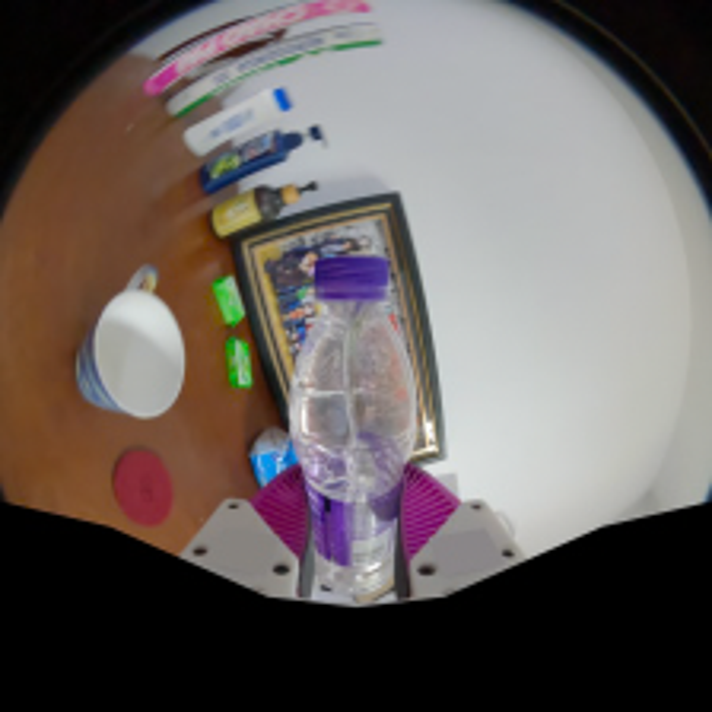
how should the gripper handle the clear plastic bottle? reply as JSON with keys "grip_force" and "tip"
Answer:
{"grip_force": "gentle", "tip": "Hold it around the body without squeezing hard, since thin plastic can crumple."}
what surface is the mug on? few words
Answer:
A brown, wood-look tabletop
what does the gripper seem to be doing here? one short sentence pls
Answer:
It is holding a clear plastic bottle with a purple cap, probably to move or place it.
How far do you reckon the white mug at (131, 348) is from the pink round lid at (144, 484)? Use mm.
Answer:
151 millimeters.
